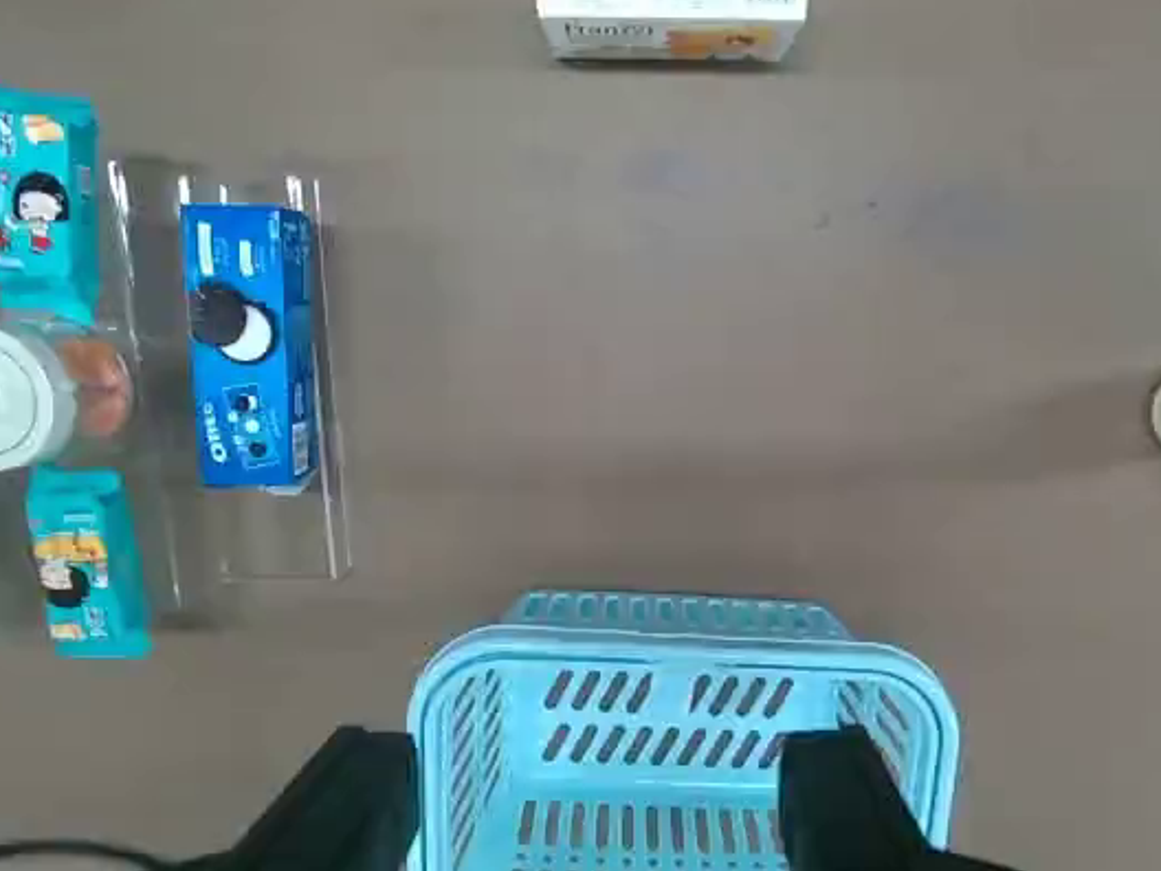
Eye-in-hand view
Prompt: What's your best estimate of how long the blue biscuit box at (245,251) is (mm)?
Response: about 173 millimetres

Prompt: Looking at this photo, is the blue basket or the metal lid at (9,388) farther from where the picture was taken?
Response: the blue basket

